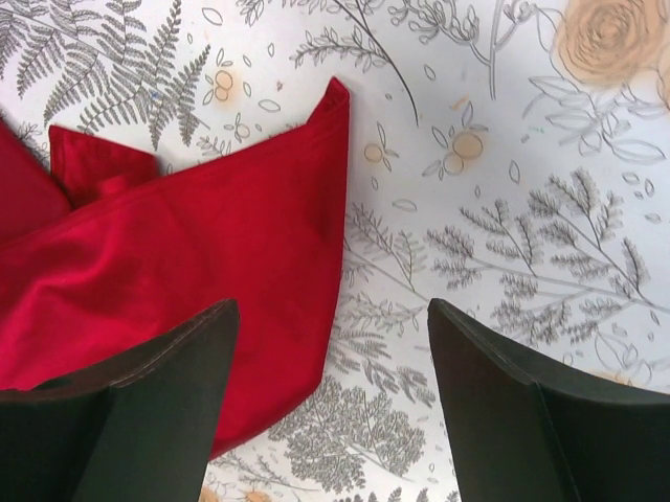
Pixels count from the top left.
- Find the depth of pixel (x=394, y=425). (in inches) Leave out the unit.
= 10
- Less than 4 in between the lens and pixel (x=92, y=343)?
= no
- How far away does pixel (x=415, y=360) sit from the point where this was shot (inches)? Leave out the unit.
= 9
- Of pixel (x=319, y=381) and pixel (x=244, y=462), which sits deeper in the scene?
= pixel (x=244, y=462)
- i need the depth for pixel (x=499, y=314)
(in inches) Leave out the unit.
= 8
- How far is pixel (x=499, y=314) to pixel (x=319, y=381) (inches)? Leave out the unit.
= 4
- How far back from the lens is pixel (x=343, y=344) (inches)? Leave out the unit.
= 9
